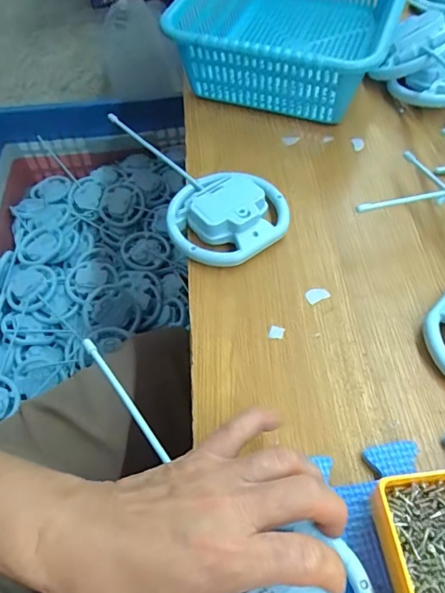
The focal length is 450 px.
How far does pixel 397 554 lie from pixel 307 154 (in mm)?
373

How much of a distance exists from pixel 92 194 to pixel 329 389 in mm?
952

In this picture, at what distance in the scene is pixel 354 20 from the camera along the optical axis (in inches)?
24.33

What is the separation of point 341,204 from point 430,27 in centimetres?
22.6

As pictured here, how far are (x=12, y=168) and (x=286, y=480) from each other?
4.013ft

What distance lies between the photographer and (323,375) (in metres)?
0.324

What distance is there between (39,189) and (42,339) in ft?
1.688

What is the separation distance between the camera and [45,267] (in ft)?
3.163

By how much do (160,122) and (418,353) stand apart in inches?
39.50

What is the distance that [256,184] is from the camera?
0.396 metres

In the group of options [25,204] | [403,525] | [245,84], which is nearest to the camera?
[403,525]

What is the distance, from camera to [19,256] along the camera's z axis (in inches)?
39.77

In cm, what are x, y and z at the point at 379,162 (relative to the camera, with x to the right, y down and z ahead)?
(15.7, -13.4, 45.1)

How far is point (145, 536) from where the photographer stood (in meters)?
0.196

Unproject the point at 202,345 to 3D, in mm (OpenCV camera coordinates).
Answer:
(-15, 37, 339)

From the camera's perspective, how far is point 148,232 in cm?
103.8

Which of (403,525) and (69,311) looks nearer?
(403,525)

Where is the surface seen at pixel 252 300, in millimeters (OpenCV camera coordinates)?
(24, 3, 358)

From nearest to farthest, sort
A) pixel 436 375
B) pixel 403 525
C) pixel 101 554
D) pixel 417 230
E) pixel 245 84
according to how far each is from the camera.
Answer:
pixel 101 554
pixel 403 525
pixel 436 375
pixel 417 230
pixel 245 84

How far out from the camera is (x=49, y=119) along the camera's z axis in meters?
1.109

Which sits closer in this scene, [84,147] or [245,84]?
[245,84]

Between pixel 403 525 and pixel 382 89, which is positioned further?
pixel 382 89

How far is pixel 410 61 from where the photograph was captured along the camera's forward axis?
486 mm
